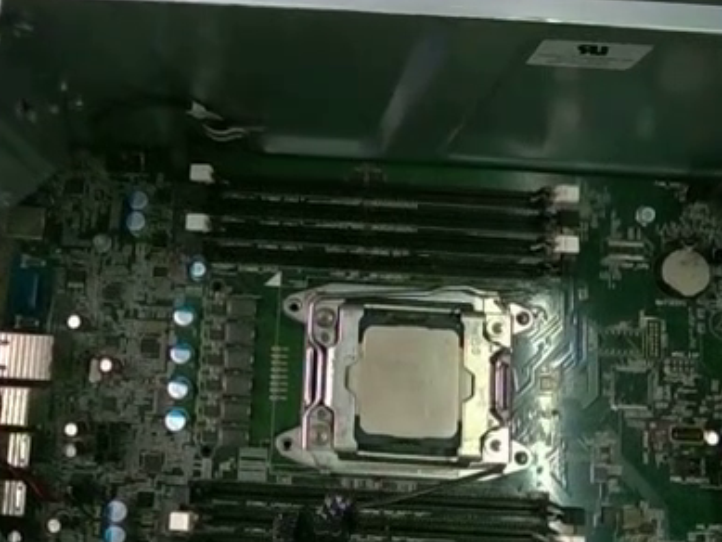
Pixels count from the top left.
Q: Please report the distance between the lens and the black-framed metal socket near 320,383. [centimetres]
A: 29.9 centimetres, roughly.
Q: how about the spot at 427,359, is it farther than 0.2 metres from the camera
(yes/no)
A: Yes
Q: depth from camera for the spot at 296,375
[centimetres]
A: 30.1 centimetres from the camera.
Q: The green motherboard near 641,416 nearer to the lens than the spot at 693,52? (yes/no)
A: No
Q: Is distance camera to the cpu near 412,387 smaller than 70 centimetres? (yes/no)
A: Yes
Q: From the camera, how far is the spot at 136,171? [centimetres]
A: That's 30.5 centimetres.
